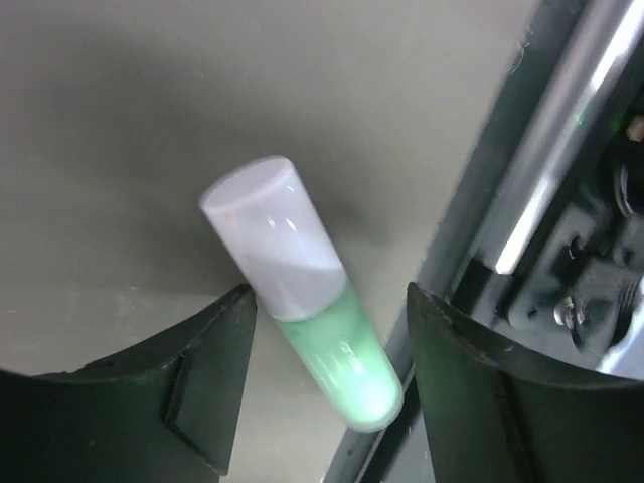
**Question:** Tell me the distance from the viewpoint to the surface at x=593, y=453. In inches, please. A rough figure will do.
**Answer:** Approx. 2 in

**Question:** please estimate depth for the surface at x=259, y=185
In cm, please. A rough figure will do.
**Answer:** Approx. 12 cm

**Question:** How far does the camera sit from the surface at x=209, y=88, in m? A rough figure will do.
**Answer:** Approx. 0.12 m

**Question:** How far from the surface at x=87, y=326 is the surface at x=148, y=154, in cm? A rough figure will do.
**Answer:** Approx. 7 cm

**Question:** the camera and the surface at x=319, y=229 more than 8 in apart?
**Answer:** No

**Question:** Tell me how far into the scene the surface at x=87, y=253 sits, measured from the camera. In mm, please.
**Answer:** Approx. 127 mm

